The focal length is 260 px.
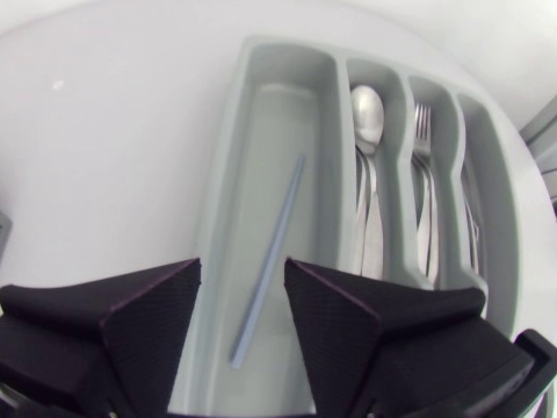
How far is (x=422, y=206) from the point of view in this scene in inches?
8.60

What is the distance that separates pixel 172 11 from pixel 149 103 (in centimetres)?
21.7

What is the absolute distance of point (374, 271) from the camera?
0.649 ft

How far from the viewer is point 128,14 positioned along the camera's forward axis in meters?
0.300

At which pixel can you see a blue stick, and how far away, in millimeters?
(268,261), 192 millimeters

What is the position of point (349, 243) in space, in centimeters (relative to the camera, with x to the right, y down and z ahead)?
(4.3, 2.1, 15.4)

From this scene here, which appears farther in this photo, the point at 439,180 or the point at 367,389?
the point at 439,180

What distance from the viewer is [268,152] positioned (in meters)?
0.223

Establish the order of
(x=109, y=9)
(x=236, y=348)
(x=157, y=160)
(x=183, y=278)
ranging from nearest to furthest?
1. (x=183, y=278)
2. (x=236, y=348)
3. (x=157, y=160)
4. (x=109, y=9)

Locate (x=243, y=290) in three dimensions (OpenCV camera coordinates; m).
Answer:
(-0.024, 0.059, 0.183)

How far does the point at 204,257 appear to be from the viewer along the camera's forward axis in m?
0.142

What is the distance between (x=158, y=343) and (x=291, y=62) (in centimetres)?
23.8

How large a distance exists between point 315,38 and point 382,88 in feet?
0.457

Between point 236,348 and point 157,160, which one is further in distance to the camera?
point 157,160

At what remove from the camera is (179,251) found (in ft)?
0.620

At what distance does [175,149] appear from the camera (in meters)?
0.218

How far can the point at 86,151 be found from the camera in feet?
0.682

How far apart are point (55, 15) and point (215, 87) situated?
549 millimetres
